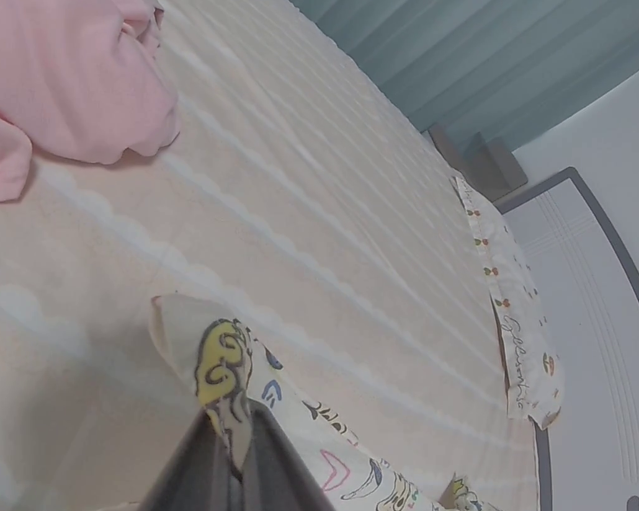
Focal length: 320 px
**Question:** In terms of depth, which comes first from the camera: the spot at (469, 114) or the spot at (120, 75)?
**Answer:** the spot at (120, 75)

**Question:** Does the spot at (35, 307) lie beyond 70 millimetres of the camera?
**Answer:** yes

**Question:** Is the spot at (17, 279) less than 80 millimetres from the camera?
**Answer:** no

